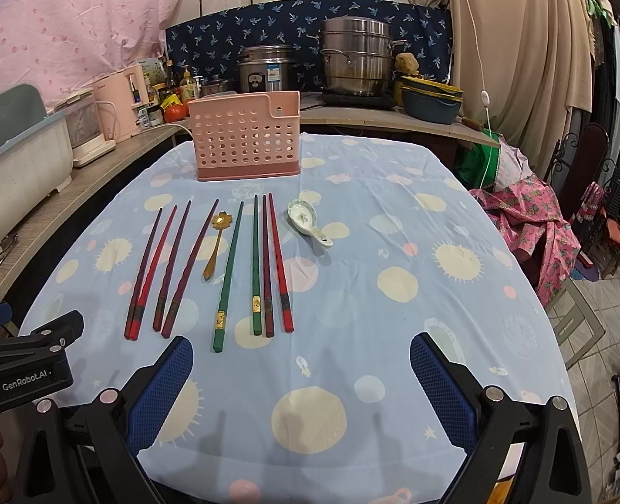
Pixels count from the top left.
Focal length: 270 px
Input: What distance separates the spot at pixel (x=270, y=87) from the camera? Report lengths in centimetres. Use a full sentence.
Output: From where the picture was taken, the spot at pixel (x=270, y=87) is about 92.3 centimetres away.
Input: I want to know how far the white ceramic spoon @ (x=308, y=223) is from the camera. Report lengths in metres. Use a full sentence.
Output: In camera coordinates, the white ceramic spoon @ (x=308, y=223) has a depth of 0.344 metres.
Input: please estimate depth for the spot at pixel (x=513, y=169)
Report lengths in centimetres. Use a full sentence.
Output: In this image, the depth of the spot at pixel (x=513, y=169) is roughly 79.9 centimetres.
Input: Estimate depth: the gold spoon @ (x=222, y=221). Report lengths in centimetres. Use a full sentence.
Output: The gold spoon @ (x=222, y=221) has a depth from the camera of 34.1 centimetres.
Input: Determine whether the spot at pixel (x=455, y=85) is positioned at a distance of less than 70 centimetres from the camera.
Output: No
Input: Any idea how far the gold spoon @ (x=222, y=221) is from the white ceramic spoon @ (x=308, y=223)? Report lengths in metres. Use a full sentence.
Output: The Euclidean distance from the gold spoon @ (x=222, y=221) to the white ceramic spoon @ (x=308, y=223) measures 0.113 metres.
